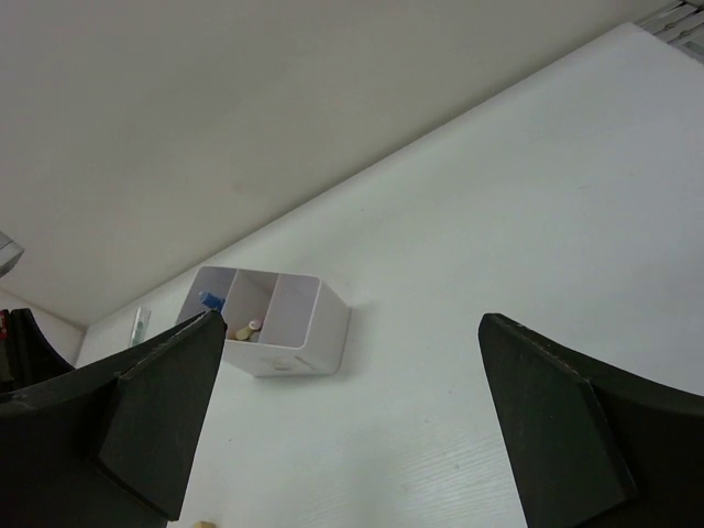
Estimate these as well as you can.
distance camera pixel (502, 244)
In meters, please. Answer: 0.48 meters
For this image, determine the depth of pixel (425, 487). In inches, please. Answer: 15 inches
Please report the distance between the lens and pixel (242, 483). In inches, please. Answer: 19 inches
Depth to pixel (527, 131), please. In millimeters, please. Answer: 565 millimeters
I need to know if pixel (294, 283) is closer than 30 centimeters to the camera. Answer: Nope
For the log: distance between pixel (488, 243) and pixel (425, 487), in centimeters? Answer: 27 centimeters
